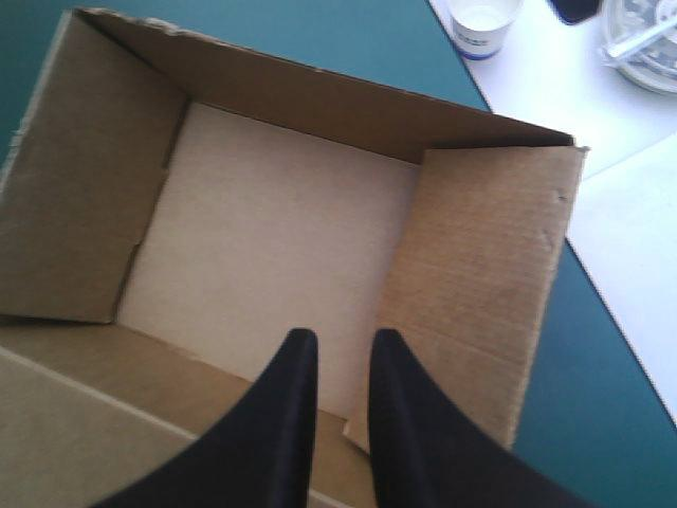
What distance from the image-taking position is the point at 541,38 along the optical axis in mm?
405

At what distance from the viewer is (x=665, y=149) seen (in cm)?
37.7

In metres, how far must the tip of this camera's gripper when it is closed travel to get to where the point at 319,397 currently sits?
0.232

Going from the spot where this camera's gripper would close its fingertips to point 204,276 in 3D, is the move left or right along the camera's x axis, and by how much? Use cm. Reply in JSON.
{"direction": "left", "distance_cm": 9.5}

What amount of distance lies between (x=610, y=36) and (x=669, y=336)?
215mm

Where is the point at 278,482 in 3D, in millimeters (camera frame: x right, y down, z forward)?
(-7, 31, 64)

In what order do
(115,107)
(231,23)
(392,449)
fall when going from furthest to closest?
(231,23) > (115,107) > (392,449)

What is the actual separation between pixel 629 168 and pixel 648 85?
0.197ft

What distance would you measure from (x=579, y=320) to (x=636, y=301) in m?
0.055

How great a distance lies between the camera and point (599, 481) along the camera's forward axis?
321mm

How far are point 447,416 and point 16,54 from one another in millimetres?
488

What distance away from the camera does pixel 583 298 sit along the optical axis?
34.2 centimetres

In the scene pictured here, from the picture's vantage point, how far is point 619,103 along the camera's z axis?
38.8 centimetres

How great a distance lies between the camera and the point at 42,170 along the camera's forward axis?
0.278 m

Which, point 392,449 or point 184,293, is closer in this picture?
point 392,449

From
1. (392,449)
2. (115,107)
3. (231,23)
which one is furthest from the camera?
(231,23)

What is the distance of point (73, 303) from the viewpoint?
32.9 cm

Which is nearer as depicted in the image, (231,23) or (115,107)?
(115,107)

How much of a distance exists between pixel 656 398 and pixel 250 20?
38.6 cm

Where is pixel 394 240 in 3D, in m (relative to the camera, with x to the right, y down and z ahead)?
(0.038, 0.008, 0.353)

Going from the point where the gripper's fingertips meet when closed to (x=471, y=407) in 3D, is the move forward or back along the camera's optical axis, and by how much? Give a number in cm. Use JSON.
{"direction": "forward", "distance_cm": 9.6}

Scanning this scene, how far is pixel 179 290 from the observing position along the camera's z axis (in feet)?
1.219

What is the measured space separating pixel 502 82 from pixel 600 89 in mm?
70

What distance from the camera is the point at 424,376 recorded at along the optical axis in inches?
3.78

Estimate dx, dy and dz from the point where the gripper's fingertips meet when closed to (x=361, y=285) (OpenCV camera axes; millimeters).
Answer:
(15, 6, 232)

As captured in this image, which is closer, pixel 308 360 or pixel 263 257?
pixel 308 360

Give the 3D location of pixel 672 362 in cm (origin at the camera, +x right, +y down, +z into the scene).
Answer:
(22.2, 8.8, 35.0)
